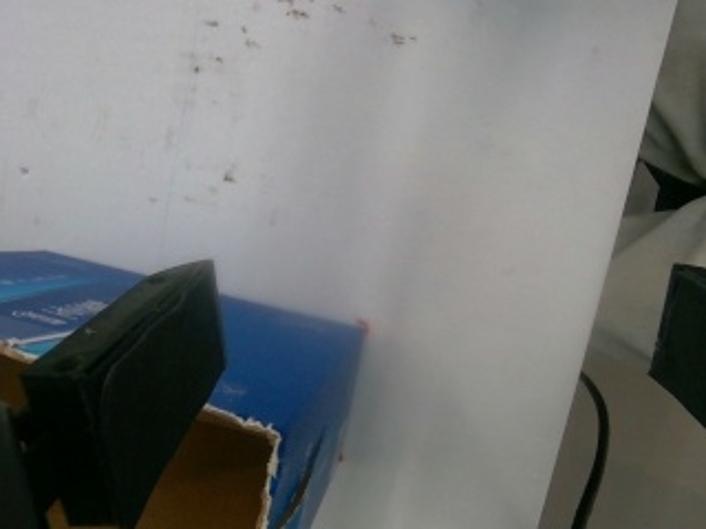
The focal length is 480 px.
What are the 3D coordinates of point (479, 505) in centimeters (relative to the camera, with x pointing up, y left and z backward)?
(-16.4, -8.6, -31.8)

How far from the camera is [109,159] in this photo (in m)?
0.347

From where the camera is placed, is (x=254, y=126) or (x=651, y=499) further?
(x=651, y=499)

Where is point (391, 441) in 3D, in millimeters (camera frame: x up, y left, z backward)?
(-121, -27, -325)

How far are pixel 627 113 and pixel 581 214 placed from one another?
6.7 cm

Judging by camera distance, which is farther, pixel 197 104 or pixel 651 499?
pixel 651 499

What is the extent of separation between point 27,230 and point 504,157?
340mm

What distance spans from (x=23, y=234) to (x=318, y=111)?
9.27 inches

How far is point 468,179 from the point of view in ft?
0.990

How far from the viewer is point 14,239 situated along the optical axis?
0.367 m

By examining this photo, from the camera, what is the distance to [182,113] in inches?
13.16

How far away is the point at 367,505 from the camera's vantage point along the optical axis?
1.091 ft

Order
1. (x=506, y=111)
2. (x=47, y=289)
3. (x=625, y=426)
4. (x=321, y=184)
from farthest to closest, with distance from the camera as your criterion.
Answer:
(x=625, y=426)
(x=321, y=184)
(x=506, y=111)
(x=47, y=289)

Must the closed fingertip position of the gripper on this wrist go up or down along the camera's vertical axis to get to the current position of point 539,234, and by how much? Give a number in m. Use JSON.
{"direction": "up", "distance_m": 0.027}

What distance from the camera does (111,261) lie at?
35.3 centimetres

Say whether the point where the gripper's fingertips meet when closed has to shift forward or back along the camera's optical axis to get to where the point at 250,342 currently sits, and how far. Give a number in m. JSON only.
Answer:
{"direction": "forward", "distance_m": 0.137}

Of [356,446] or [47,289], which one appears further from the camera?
[356,446]

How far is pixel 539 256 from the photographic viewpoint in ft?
0.975

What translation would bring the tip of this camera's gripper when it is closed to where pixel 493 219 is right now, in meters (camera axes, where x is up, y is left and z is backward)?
(0.037, -0.071, -0.189)

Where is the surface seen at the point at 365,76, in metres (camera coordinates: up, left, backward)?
(0.122, -0.008, -0.309)

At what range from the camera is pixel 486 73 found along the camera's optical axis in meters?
0.295

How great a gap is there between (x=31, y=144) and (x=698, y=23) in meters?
0.540

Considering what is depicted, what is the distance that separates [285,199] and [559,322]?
0.197 metres

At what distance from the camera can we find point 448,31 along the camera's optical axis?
0.974ft

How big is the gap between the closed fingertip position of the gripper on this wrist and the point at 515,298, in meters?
0.209

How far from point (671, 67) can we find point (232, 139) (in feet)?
1.247

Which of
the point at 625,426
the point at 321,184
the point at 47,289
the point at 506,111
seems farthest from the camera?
the point at 625,426
